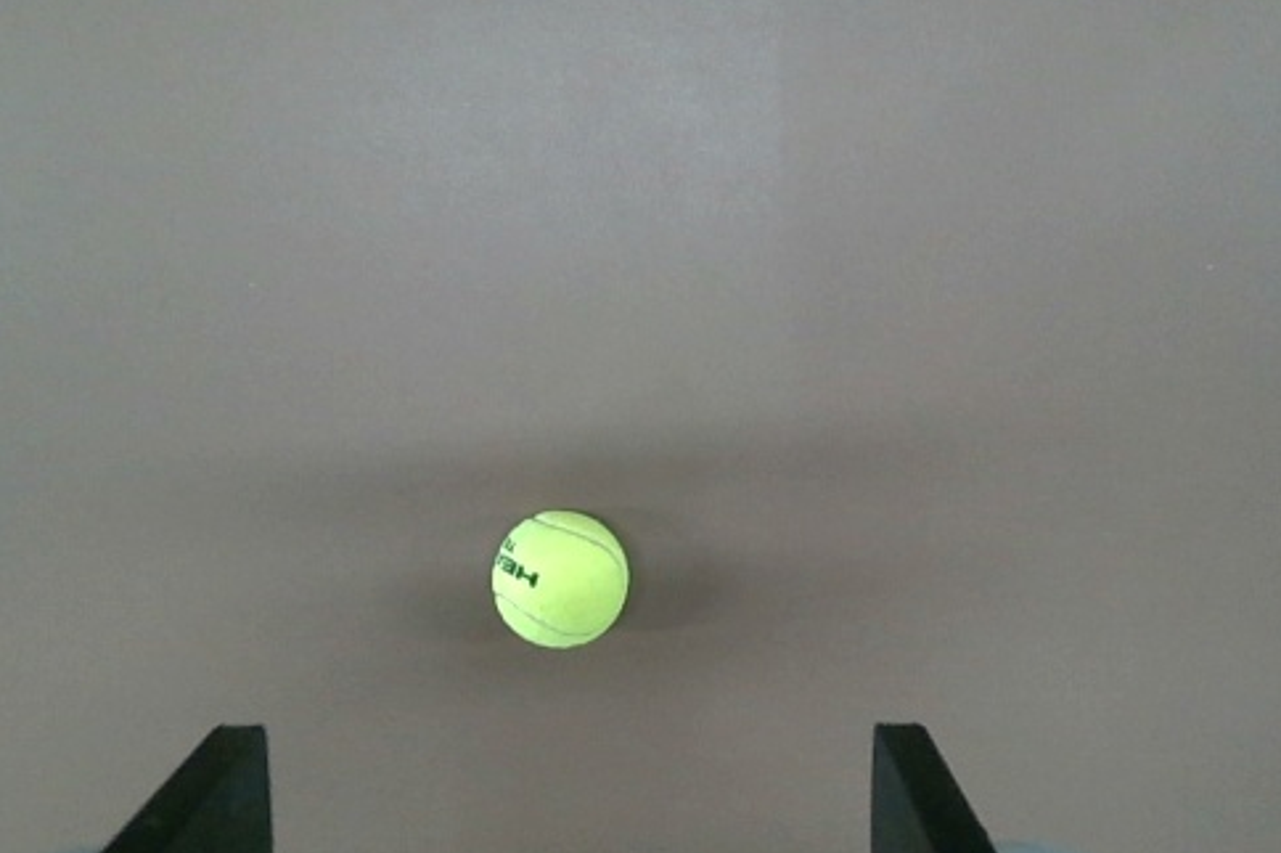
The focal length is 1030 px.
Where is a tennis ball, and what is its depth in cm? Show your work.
Position in the image: (562, 570)
Opposite edges: (493, 580), (628, 580)
Size in pixels = 628 - 493 = 135 px
True size ≈ 6.4 cm
Distance from the camera = focal length × true size / size in pixels = 1030 × 6.4 / 135 = 48.8 cm
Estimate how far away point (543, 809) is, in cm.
54.7
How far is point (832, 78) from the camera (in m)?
0.512
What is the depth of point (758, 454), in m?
0.531
